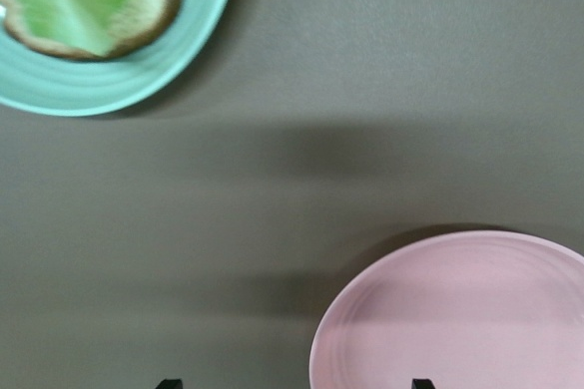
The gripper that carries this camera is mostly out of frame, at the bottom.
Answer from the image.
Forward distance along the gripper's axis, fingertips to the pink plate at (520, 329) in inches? 3.5 inches
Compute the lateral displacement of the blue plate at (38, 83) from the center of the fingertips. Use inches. 5.6 inches left
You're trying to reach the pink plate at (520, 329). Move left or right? right
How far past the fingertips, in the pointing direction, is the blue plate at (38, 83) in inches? 2.1 inches
